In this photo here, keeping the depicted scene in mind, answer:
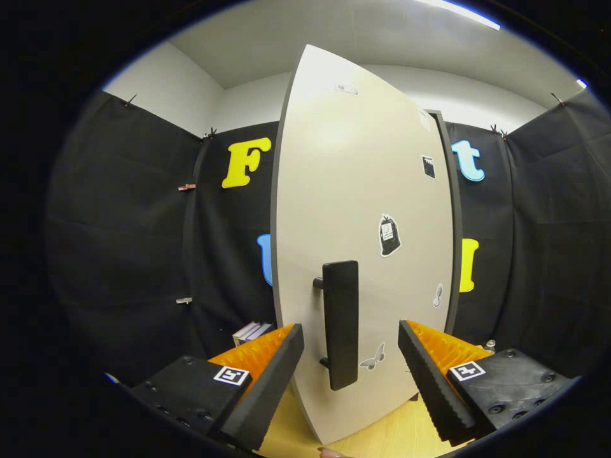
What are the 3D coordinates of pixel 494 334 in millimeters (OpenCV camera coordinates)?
(993, 672, 632)

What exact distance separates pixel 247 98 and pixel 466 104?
4.974 feet

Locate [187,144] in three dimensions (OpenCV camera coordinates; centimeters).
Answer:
(-76.8, -59.3, 104.9)

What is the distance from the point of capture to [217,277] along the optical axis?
97.3cm

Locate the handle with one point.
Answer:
[341, 323]

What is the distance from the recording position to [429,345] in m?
0.09

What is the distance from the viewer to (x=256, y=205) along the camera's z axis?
1000 millimetres

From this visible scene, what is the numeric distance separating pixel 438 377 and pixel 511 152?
1307mm

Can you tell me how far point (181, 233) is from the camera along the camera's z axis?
101.2 centimetres

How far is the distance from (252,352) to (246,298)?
0.92 meters

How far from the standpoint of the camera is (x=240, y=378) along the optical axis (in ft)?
0.22

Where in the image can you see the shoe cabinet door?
[356, 210]

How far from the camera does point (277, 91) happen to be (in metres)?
1.17

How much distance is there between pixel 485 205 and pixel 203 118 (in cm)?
193.4

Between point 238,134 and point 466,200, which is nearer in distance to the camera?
point 466,200

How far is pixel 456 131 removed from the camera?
0.80 m

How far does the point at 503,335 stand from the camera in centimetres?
57.5

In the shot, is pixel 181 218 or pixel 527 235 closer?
pixel 527 235
